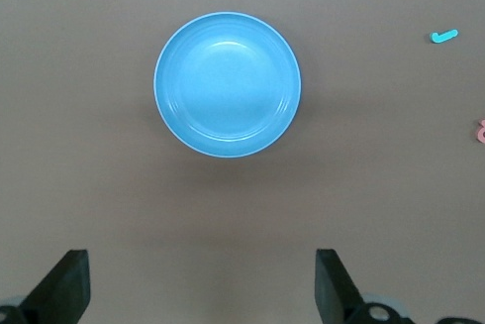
[request] will need to grip the blue plate, how wide is it
Answer in a sentence.
[reply] The blue plate is approximately 19.7cm in width.
[request] Find the depth of the blue plate. Answer in a sentence.
[reply] The distance between the lens and the blue plate is 53.3cm.
